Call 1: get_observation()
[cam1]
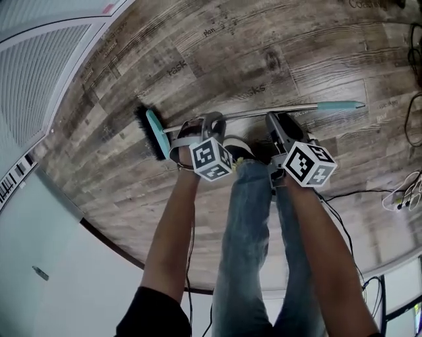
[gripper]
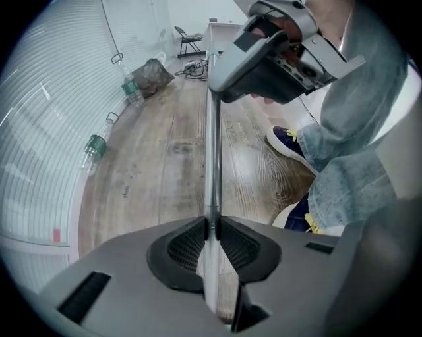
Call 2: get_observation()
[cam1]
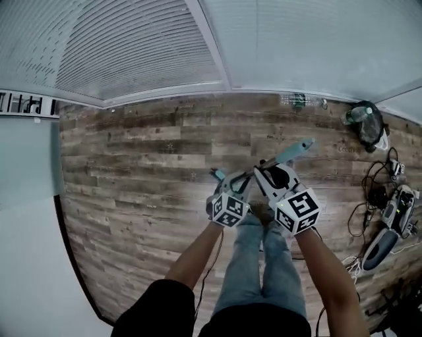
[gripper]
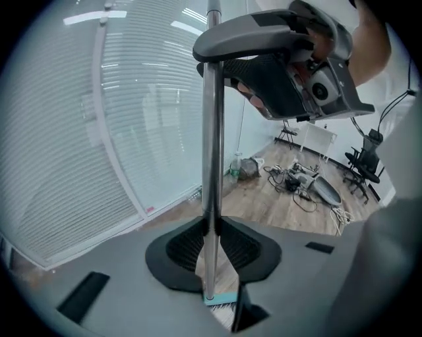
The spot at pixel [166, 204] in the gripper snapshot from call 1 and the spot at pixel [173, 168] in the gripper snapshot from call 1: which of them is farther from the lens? spot at pixel [173, 168] in the gripper snapshot from call 1
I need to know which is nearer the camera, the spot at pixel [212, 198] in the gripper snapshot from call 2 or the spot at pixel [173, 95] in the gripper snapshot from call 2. spot at pixel [212, 198] in the gripper snapshot from call 2
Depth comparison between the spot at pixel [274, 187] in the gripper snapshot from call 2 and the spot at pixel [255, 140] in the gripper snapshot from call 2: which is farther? spot at pixel [255, 140] in the gripper snapshot from call 2
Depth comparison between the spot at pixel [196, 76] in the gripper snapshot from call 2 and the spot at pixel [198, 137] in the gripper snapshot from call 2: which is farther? spot at pixel [198, 137] in the gripper snapshot from call 2
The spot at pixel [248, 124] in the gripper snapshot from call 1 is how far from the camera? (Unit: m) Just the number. 0.358
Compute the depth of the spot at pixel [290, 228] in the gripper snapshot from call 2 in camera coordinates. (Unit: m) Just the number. 0.568
